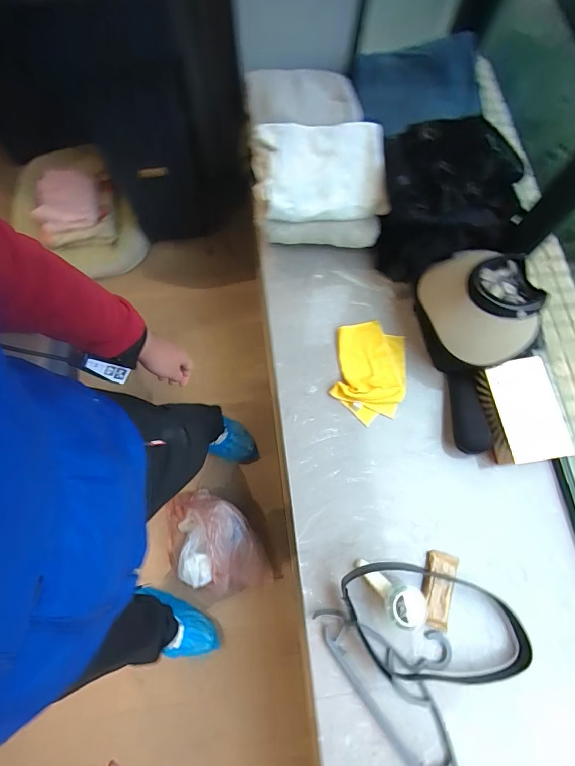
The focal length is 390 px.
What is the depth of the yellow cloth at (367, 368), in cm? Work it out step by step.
Edge pixels: (367, 321), (367, 426)
True span ≈ 25.4 cm
Span in the image = 426 − 321 = 105 px
Distance = focal length × true span ÷ span in the image = 390 × 25.4 ÷ 105 = 94.3 cm
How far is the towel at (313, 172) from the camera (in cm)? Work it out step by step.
Edge pixels: (256, 172), (384, 172)
True span ≈ 28.8 cm
Span in the image = 384 − 256 = 128 px
Distance = focal length × true span ÷ span in the image = 390 × 28.8 ÷ 128 = 87.8 cm
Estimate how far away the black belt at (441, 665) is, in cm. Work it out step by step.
Edge pixels: (350, 619), (524, 629)
True span ≈ 34.0 cm
Span in the image = √((524 − 350)² + (629 − 619)²) = 174 px
Distance = focal length × true span ÷ span in the image = 390 × 34.0 ÷ 174 = 76.2 cm
